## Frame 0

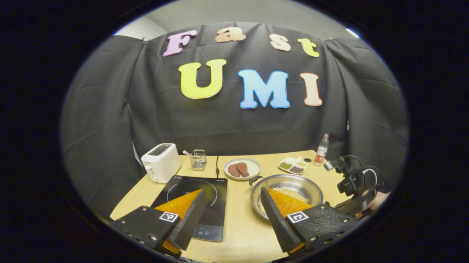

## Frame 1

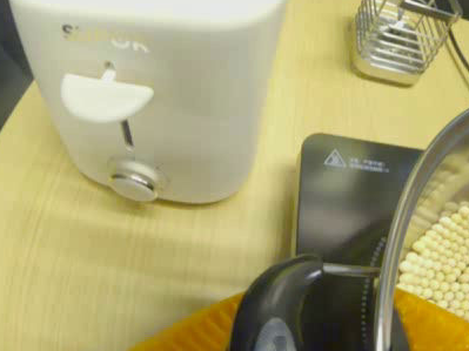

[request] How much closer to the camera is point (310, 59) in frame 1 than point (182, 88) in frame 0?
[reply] 38.2 cm.
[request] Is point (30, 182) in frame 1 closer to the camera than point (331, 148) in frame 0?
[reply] Yes.
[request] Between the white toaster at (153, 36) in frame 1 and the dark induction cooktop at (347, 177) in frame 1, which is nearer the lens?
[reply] The white toaster.
